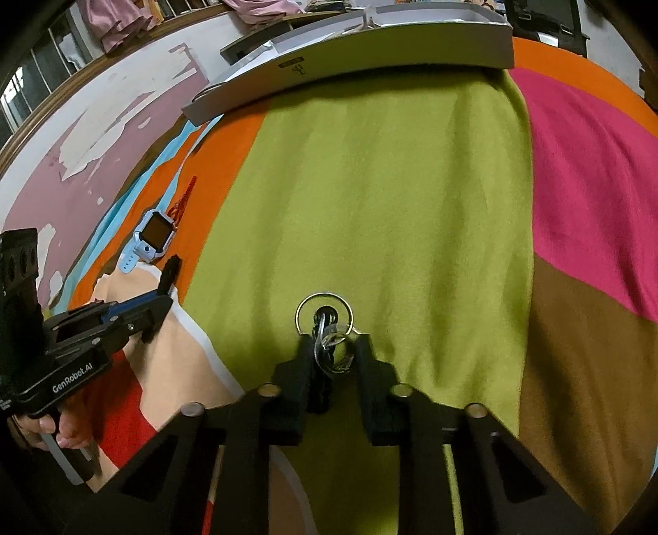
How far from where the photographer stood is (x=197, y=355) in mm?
130

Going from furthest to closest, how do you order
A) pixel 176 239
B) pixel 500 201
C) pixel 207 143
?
pixel 207 143 → pixel 176 239 → pixel 500 201

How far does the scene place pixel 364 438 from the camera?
0.096 meters

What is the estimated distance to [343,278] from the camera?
12.9 centimetres

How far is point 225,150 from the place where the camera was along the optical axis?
19.6cm

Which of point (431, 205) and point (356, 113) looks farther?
point (356, 113)

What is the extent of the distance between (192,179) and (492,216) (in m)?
0.264

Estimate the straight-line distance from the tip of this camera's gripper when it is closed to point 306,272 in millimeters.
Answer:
42

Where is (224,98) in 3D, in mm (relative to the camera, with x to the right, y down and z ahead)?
(-108, -182, 193)

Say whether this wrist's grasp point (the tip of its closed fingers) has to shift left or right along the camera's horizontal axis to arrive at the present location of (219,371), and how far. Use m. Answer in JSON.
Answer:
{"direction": "left", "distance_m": 0.062}

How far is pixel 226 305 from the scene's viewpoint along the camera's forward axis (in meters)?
0.140

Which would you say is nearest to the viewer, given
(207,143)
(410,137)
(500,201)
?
(500,201)

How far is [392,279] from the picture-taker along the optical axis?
0.406ft

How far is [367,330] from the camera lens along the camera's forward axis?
119mm

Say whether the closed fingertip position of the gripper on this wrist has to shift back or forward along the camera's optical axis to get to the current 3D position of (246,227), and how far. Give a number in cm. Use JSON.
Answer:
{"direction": "forward", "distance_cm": 2.2}

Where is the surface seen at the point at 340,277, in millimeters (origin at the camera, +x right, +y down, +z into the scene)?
(5, -1, 130)

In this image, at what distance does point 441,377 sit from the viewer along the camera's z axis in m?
0.102

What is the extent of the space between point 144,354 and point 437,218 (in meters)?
0.213

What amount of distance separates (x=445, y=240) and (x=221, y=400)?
5.64 inches

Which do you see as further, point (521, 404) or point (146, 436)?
point (146, 436)

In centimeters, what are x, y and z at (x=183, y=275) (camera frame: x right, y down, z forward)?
(-10.5, -0.2, 15.9)

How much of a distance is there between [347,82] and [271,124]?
0.069 m

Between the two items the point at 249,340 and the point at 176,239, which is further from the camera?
the point at 176,239

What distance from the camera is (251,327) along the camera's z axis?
0.131 meters

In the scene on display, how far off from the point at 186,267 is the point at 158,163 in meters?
0.737

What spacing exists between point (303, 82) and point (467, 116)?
0.135 m

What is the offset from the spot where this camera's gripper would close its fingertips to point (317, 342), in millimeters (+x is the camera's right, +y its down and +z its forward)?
(-7, -9, -22)
